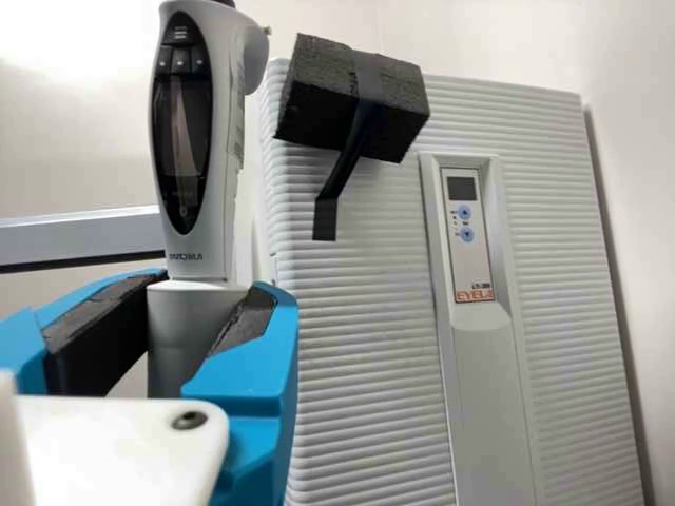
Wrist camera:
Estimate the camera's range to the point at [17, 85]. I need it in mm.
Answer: Approx. 1117 mm.
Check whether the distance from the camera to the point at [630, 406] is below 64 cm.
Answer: Yep.
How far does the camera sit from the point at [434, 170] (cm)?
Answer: Approx. 38.1 cm.
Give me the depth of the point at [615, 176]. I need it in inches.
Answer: Approx. 17.0 in.
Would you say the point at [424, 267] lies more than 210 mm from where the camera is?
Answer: Yep.
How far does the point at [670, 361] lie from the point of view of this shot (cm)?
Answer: Approx. 38.4 cm.
